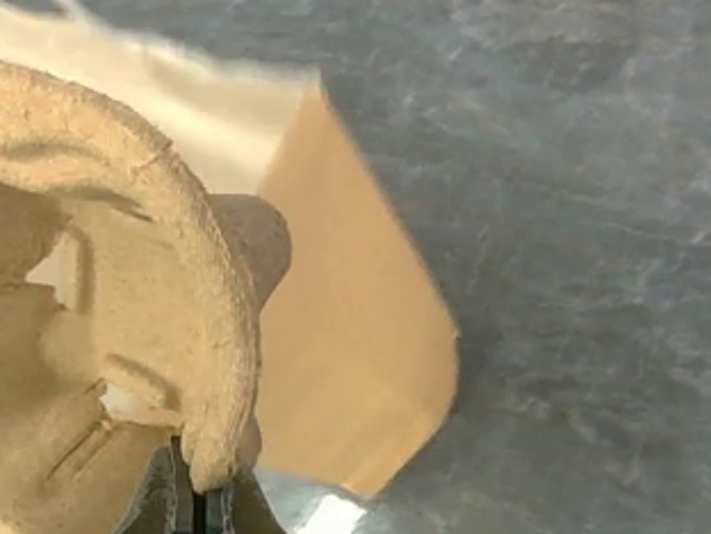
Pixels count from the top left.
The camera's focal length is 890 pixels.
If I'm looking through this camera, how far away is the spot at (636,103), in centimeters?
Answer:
55.4 cm
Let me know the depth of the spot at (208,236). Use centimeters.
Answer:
11.3 cm
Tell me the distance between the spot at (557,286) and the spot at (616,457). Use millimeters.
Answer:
101 mm
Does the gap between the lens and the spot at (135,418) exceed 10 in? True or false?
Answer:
False
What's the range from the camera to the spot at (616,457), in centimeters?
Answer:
48.4 cm
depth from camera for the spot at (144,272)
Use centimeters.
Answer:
16.6 cm
